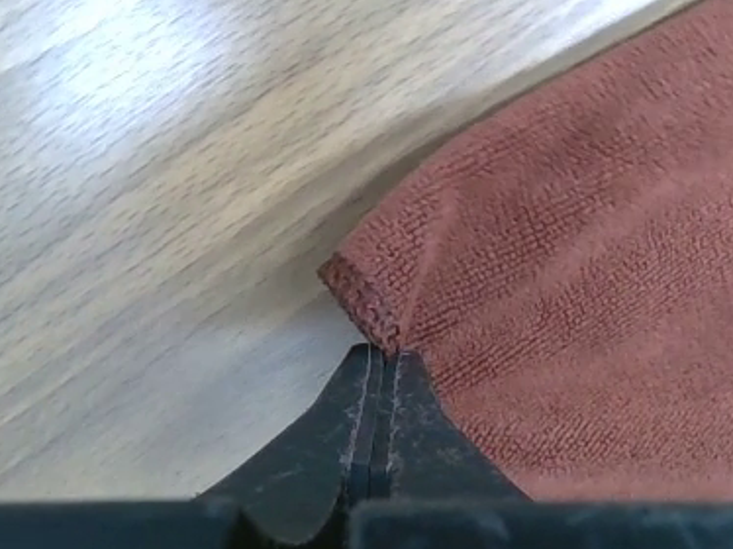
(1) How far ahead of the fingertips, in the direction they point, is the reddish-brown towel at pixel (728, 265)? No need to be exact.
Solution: It's 4 cm.
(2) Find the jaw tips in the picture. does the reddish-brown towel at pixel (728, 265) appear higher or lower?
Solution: In the picture, the reddish-brown towel at pixel (728, 265) appears higher than the jaw tips.
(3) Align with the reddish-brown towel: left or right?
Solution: I'm going with right.
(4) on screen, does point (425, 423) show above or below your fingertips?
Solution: In the picture, point (425, 423) is below the fingertips.
